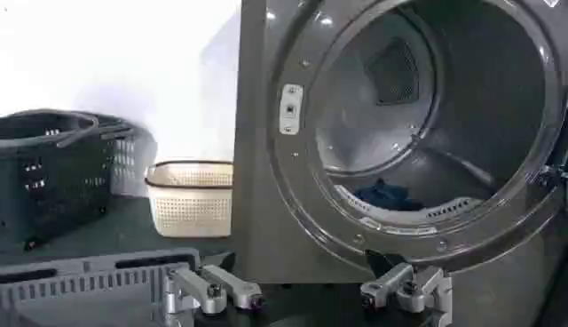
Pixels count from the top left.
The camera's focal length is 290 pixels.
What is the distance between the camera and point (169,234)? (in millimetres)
549 mm
